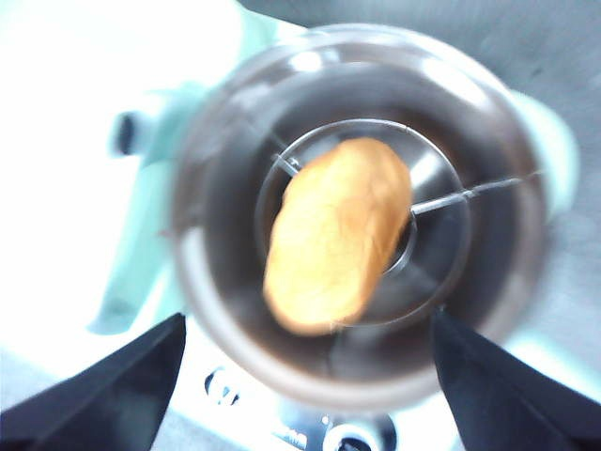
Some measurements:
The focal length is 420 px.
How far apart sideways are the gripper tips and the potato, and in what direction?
Right 1.2 centimeters.
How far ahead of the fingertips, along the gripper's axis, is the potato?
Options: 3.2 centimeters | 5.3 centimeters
5.3 centimeters
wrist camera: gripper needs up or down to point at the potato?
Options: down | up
up
